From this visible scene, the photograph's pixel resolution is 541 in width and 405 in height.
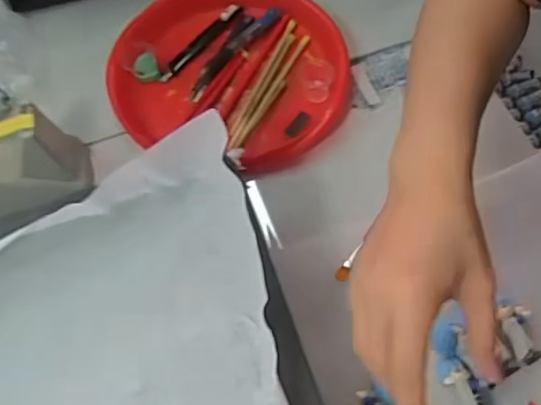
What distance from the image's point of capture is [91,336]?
0.402 meters

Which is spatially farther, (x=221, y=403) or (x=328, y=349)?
(x=328, y=349)

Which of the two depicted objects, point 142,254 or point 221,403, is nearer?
point 221,403

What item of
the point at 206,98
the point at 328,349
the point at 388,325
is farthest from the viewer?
the point at 206,98

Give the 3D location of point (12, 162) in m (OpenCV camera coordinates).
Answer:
(-0.234, -0.038, 0.532)

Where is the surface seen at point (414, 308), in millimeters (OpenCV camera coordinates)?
(76, 56, 283)

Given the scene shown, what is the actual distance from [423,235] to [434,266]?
0.056 feet

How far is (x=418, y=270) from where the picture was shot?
0.926 feet

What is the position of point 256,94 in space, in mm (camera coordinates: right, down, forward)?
(-14, -120, 610)

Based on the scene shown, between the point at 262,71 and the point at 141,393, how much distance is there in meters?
0.379

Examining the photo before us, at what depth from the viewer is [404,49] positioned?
2.069ft

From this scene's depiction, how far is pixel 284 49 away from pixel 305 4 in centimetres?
5.7

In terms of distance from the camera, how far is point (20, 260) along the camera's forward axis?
43.7 centimetres

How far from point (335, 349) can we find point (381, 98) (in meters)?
0.285

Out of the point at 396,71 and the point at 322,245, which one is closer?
the point at 322,245

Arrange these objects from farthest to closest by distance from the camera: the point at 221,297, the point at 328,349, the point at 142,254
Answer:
the point at 328,349 > the point at 142,254 > the point at 221,297

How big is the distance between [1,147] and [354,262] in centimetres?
33.7

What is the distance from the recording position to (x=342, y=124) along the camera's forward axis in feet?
1.921

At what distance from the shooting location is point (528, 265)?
480 millimetres

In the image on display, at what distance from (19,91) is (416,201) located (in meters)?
0.505

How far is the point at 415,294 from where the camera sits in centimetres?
28.2

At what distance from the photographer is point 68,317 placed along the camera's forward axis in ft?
1.361

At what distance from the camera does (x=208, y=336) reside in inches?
14.62
